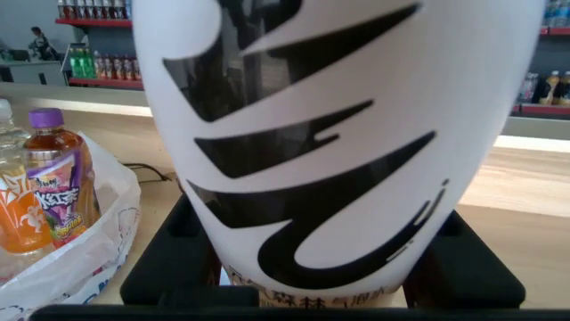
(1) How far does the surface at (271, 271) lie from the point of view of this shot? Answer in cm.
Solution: 7.0 cm
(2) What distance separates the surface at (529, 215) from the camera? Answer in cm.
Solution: 55.9 cm
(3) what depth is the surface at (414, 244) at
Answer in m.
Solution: 0.068 m
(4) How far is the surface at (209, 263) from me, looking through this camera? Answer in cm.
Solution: 7.8 cm
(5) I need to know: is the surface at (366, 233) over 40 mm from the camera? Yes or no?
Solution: Yes
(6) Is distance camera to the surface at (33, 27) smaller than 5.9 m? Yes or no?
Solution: Yes
